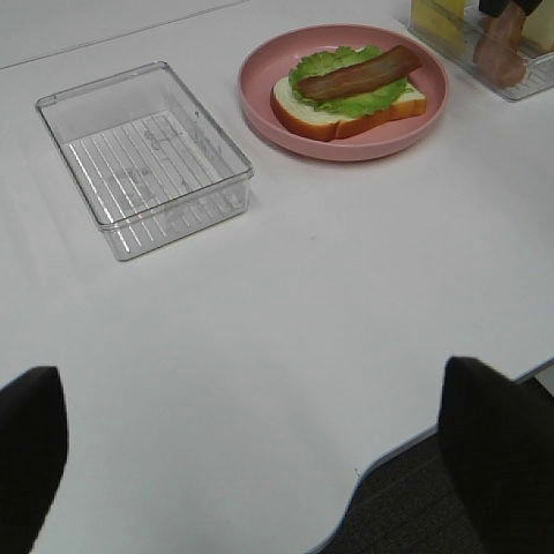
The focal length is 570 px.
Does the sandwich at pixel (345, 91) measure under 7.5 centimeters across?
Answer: No
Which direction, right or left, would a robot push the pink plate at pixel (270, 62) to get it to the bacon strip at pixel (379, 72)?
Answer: Right
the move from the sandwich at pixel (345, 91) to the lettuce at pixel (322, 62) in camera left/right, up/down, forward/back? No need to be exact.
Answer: Left: 2 centimeters, up: 4 centimeters, forward: 4 centimeters
